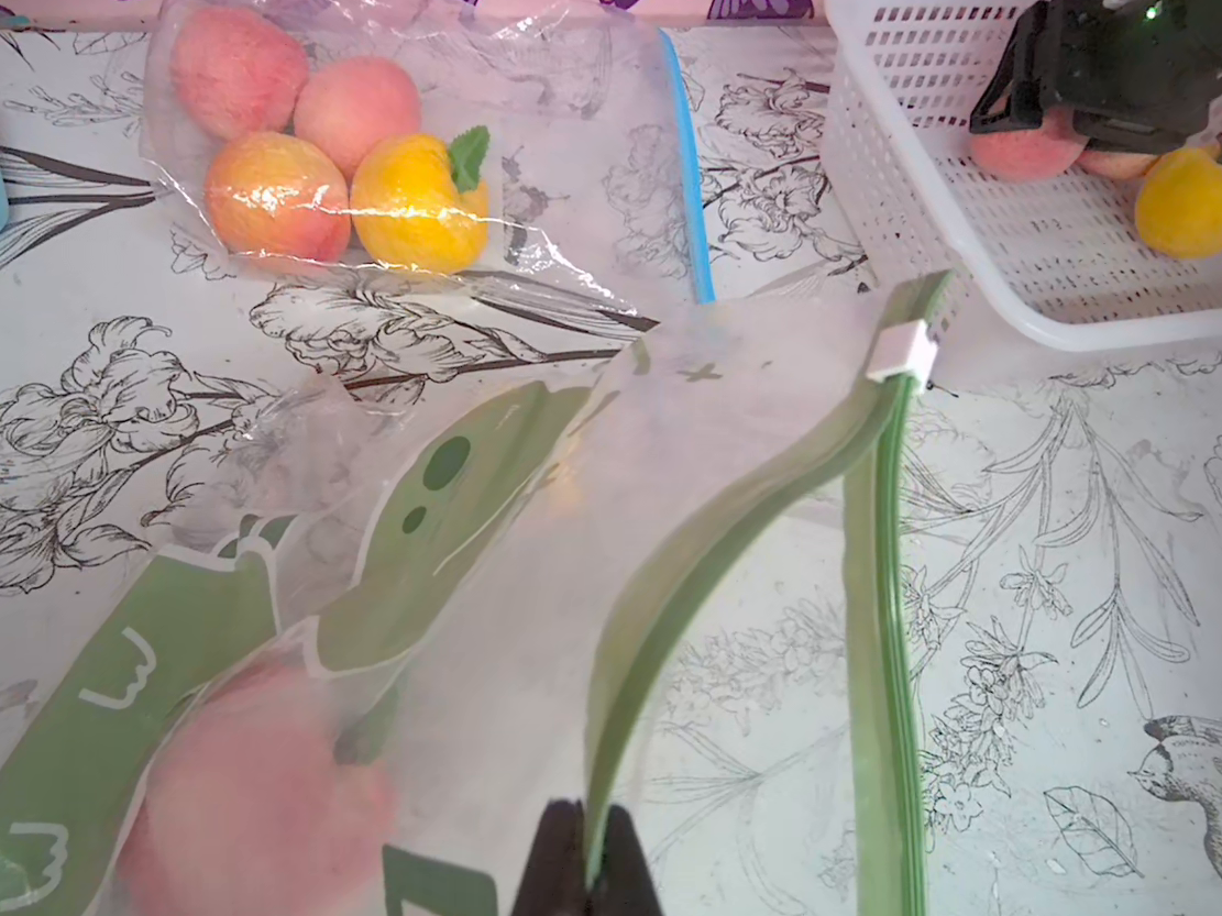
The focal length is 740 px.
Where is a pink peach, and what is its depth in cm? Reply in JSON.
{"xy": [240, 67], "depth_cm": 38.4}
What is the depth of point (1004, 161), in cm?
51.1
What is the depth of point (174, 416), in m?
0.364
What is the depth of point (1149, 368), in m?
0.498
